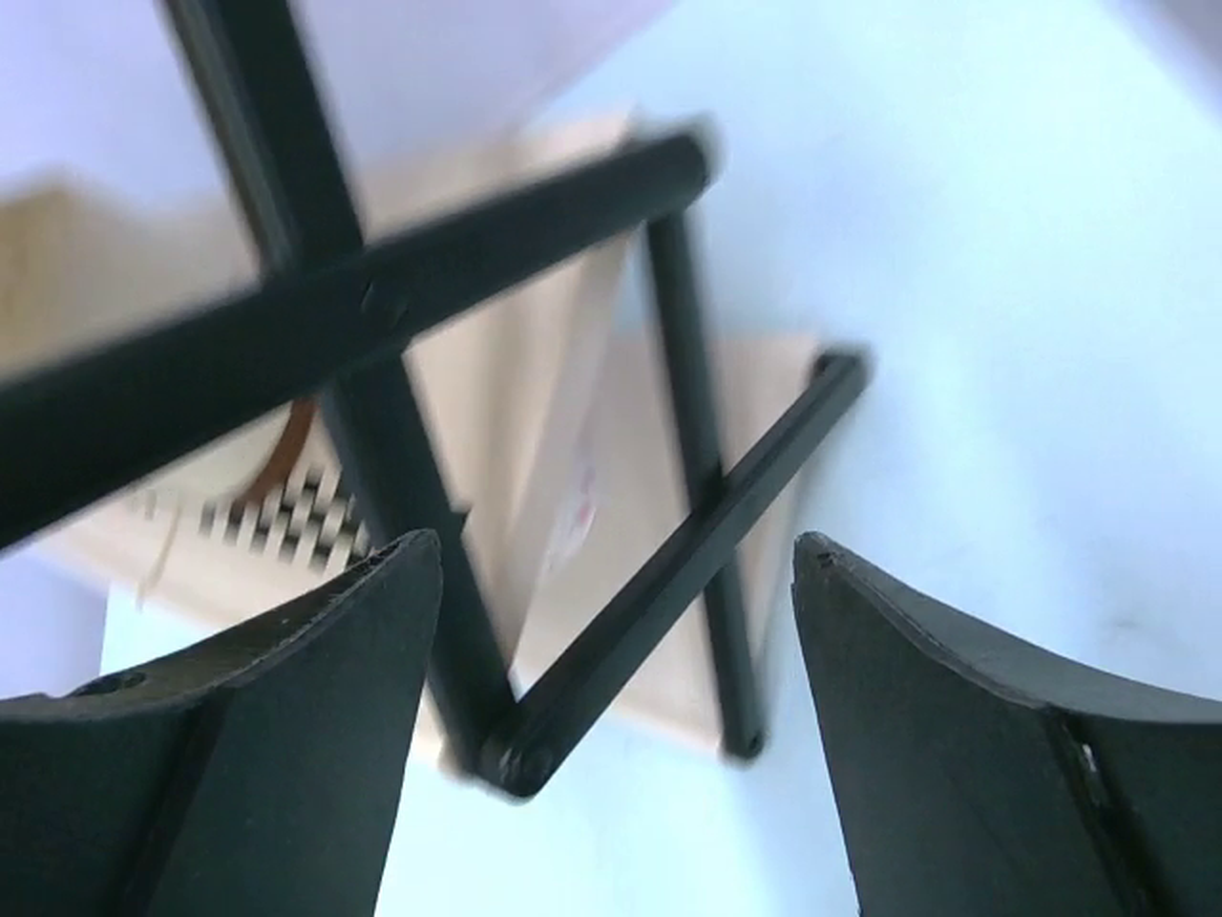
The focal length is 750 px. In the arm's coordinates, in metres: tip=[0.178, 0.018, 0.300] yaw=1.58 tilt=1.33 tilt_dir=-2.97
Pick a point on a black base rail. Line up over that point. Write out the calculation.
Black base rail: at (100, 419)
Spot straight below the gripper: (936, 678)
Error right in the picture ≈ -0.067 m
Error up in the picture ≈ 0.019 m
Picture right, in the arm's axes = (cos(yaw), sin(yaw)) = (cos(1.58), sin(1.58)) = (-0.009, 1.000)
Picture up, in the arm's axes = (-sin(yaw), cos(yaw)) = (-1.000, -0.009)
Move = error right × picture right + error up × picture up = -0.067 × (-0.009, 1.000) + 0.019 × (-1.000, -0.009) = (-0.018, -0.067) m
Target = tip + move = (0.178, 0.018) + (-0.018, -0.067) = (0.160, -0.049) m
Distance to move = √((-0.018)² + (-0.067)²) = 0.069 m
Lined up already (within 0.02 m)? 0.069 ≥ 0.02, so no
